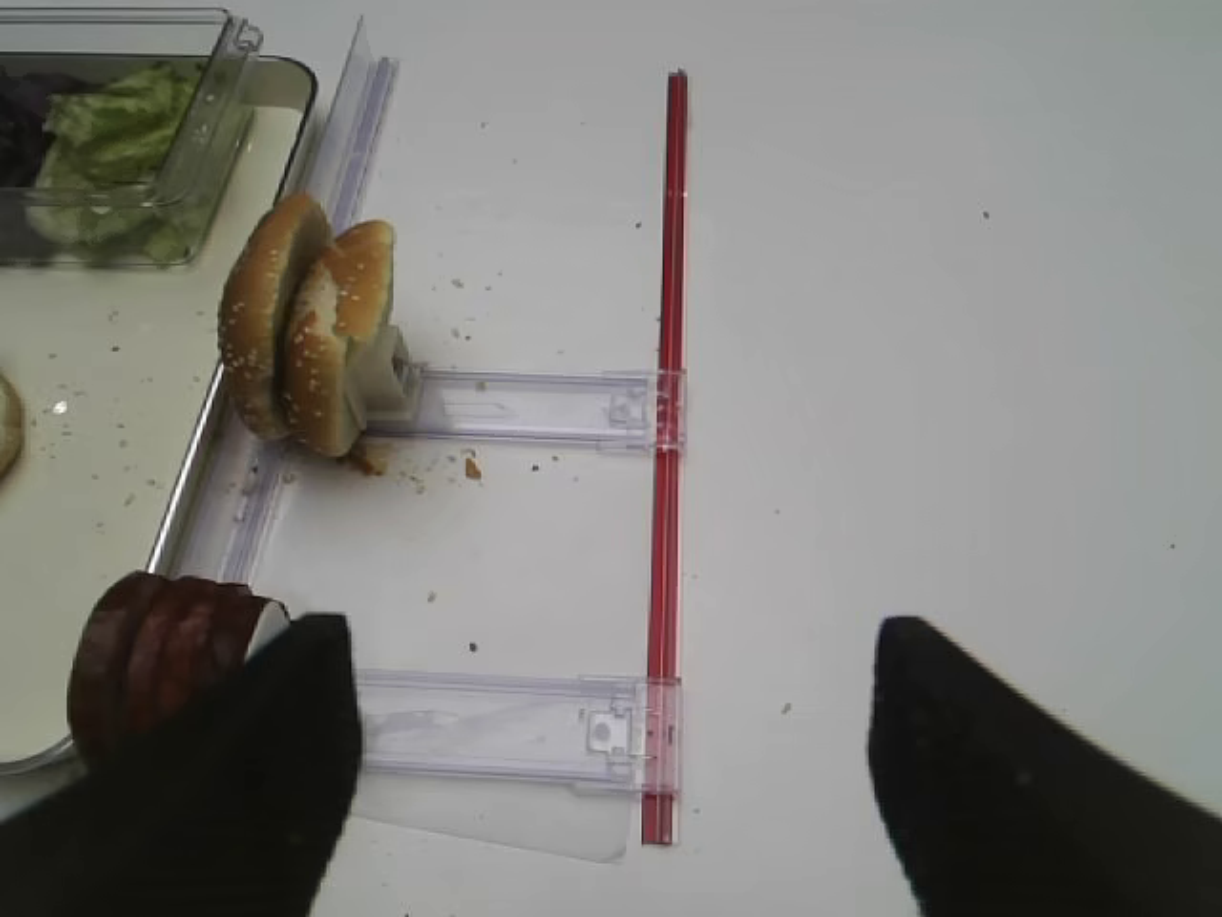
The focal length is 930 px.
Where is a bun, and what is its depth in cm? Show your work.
Location: (291, 237)
Endpoints: (242, 421), (292, 196)
Apparent size = sqrt((292 - 242)^2 + (421 - 196)^2) = 230 px
Physical size ≈ 8.5 cm
Depth = focal length * physical size / apparent size = 930 * 8.5 / 230 = 34.4 cm
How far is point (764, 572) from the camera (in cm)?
35.9
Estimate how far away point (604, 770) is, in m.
0.320
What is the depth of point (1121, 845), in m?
0.070
